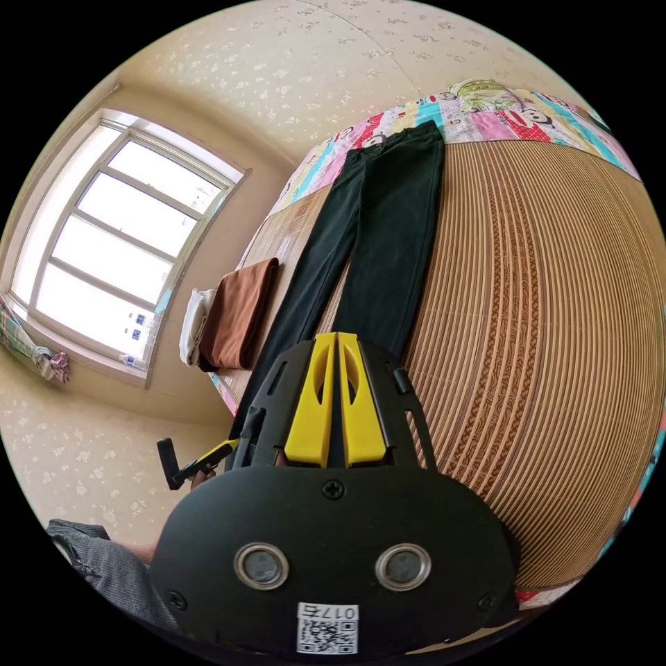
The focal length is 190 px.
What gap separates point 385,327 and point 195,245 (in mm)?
1887

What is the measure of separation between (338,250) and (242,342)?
418 millimetres

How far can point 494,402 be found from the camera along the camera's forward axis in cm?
19.5

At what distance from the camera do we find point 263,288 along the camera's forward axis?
667mm

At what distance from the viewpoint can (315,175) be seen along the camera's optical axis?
94.1cm

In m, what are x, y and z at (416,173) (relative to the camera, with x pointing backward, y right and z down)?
(-0.375, 0.219, -0.446)

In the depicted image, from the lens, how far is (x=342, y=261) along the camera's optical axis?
0.471m

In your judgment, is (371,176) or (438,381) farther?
(371,176)

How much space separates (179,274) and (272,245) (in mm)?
1181

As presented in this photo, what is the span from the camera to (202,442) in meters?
1.443

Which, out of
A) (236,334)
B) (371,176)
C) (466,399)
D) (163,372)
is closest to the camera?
(466,399)

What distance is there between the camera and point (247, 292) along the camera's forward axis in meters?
0.727

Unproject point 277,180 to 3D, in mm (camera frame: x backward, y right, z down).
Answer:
(-1665, -623, -1766)

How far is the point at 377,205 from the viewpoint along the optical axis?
1.410 ft

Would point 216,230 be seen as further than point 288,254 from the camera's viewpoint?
Yes

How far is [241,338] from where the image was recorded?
24.52 inches

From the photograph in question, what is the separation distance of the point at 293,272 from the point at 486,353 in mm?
559

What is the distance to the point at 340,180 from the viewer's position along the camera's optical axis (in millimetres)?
603

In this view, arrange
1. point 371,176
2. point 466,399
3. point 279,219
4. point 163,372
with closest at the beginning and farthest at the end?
point 466,399 < point 371,176 < point 279,219 < point 163,372

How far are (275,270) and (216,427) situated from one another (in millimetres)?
1947

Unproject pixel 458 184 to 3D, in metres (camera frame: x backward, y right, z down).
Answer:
(-0.308, 0.291, -0.366)

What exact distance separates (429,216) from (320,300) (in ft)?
1.042

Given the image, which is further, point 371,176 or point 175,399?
point 175,399
